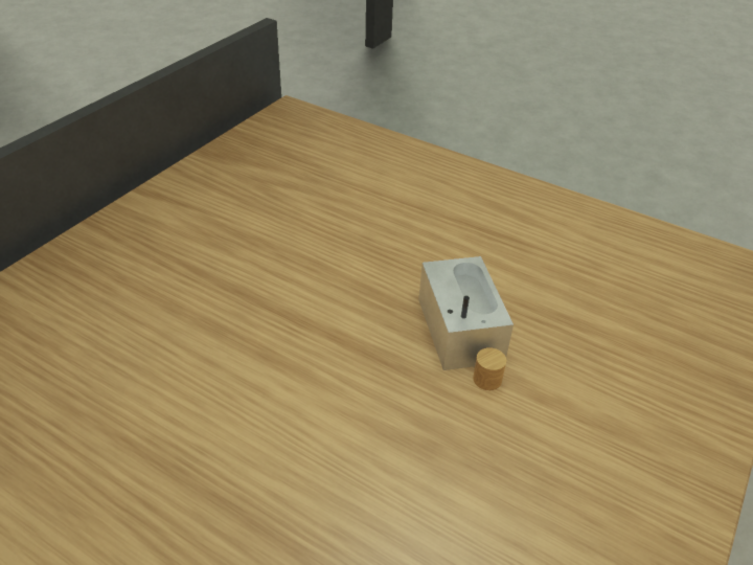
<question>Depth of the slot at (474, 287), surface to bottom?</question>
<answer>About 0.7 inches</answer>
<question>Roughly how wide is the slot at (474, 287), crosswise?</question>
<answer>About 1.3 inches</answer>
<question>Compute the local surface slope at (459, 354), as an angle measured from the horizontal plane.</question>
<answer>About 90 degrees</answer>
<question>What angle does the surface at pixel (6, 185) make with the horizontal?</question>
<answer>About 90 degrees</answer>
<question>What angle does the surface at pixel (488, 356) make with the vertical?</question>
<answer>About 90 degrees</answer>
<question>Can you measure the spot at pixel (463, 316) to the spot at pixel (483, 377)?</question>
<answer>About 2.5 inches</answer>
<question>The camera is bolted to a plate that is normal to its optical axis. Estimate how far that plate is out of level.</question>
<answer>About 49 degrees</answer>
